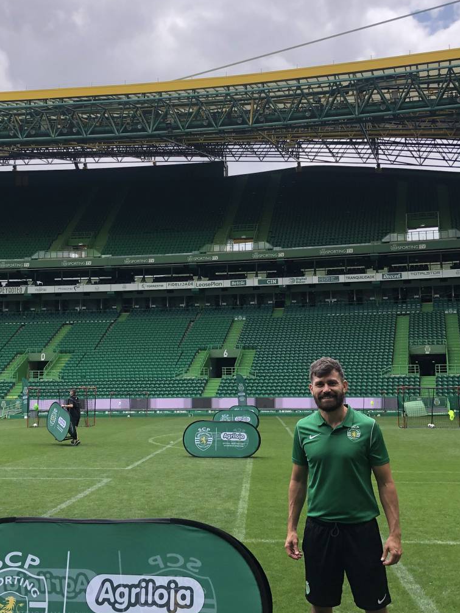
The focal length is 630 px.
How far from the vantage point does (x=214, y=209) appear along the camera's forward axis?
5177 cm

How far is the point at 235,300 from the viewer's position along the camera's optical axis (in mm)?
48764

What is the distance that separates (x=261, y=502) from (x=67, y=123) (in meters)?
32.4

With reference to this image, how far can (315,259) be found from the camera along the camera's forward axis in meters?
46.2

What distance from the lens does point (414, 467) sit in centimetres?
1542

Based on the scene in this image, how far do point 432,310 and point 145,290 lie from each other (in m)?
20.8

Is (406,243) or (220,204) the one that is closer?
(406,243)

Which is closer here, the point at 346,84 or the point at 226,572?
the point at 226,572

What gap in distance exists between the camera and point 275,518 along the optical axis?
9459 millimetres

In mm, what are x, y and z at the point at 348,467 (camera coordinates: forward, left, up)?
(4192, -757, -1036)

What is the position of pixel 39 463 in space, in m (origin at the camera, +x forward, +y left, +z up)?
(15.91, 4.86, -4.01)

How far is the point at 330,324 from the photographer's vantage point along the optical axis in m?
42.8

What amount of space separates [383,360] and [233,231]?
16.8 metres

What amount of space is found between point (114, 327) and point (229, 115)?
17466 mm

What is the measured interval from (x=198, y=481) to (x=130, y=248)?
37.3 meters

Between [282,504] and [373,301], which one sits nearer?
[282,504]

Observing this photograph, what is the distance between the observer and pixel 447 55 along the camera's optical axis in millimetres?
29596

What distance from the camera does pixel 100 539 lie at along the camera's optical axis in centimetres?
426

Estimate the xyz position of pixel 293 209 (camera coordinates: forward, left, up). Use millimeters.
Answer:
(50323, -5018, 7719)

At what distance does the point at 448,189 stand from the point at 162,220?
73.1 ft

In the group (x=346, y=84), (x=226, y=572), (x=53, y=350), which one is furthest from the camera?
(x=53, y=350)

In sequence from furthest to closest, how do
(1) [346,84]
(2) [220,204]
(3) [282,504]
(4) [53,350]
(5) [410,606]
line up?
(2) [220,204], (4) [53,350], (1) [346,84], (3) [282,504], (5) [410,606]

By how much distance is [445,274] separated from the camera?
43.8 metres
